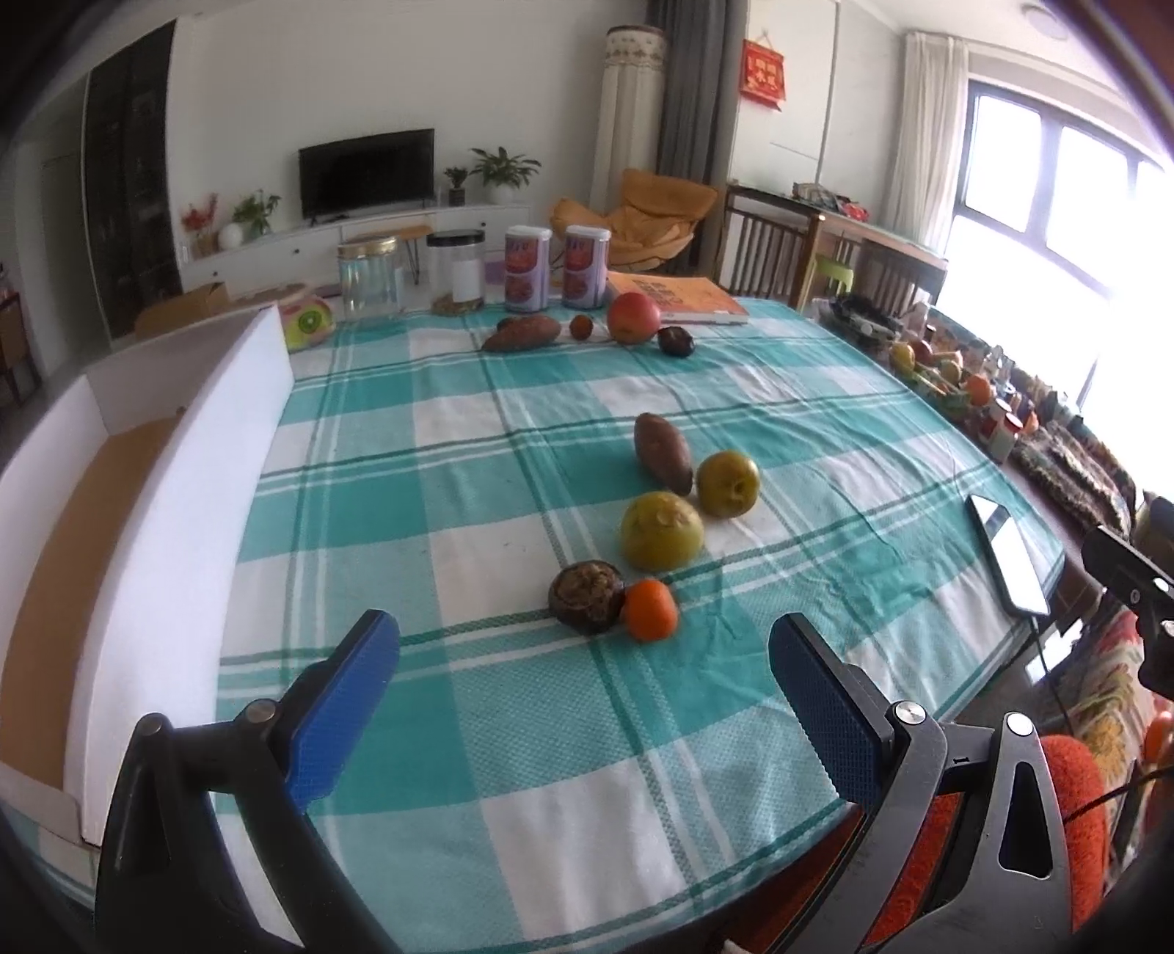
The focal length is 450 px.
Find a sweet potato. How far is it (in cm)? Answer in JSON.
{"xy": [662, 448], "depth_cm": 33.6}
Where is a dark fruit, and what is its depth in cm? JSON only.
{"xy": [585, 597], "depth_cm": 23.8}
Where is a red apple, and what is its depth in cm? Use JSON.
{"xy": [633, 316], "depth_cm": 50.9}
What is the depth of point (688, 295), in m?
0.66
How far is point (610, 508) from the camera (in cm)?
32.3
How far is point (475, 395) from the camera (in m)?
0.43
